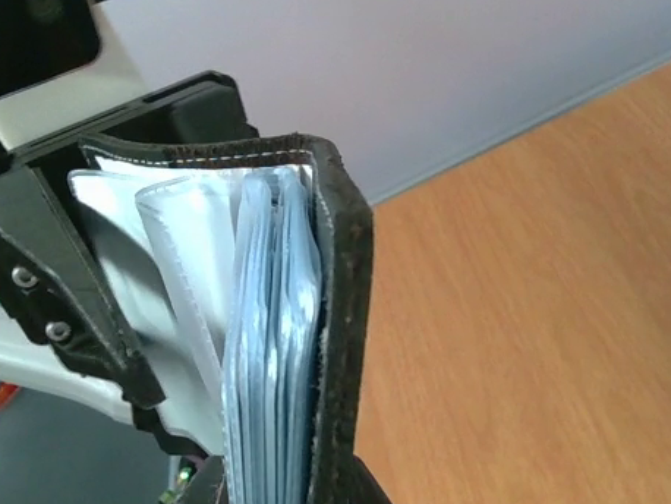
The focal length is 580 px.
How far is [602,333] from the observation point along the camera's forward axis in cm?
46.8

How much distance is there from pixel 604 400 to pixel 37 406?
674 millimetres

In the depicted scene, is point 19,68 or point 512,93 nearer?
point 19,68

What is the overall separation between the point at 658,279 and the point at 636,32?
331 millimetres

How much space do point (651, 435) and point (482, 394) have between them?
12.0 centimetres

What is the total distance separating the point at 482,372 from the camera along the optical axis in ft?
1.61

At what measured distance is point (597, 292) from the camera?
49.3 centimetres

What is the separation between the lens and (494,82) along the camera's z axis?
68.2cm

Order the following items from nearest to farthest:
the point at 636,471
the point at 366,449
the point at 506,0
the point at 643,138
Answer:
the point at 636,471, the point at 366,449, the point at 643,138, the point at 506,0

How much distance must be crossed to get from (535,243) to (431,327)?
122 millimetres

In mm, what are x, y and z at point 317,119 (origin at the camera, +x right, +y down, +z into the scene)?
(-23, -153, 679)

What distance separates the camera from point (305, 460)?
0.07 m

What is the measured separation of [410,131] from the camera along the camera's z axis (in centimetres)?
70.8

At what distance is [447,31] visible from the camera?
633mm

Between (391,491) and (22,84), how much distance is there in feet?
1.34

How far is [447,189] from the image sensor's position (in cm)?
64.6

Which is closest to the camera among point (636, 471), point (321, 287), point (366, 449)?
point (321, 287)

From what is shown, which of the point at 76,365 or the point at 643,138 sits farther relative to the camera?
the point at 643,138

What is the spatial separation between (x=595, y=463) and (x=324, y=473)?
405 mm

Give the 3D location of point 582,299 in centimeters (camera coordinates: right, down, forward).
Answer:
(20.2, 4.0, 49.4)

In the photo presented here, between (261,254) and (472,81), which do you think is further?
(472,81)

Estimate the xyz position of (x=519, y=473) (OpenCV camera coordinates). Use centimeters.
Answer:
(13.4, 16.3, 42.7)

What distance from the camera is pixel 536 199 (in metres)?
0.58
